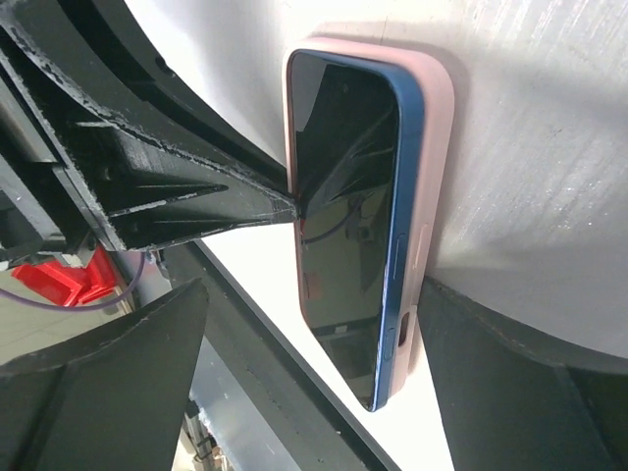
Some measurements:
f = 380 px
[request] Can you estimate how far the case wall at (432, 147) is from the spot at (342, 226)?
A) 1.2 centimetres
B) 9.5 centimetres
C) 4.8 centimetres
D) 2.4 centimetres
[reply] C) 4.8 centimetres
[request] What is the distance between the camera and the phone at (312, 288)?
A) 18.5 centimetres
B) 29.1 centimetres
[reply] A) 18.5 centimetres
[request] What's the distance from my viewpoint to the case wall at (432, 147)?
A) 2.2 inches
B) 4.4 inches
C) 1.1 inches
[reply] B) 4.4 inches
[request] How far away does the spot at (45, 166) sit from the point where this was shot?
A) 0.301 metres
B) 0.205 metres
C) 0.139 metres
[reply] C) 0.139 metres
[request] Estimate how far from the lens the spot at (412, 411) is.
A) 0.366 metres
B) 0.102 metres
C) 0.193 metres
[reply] C) 0.193 metres
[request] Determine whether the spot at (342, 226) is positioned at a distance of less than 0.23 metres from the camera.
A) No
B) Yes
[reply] B) Yes
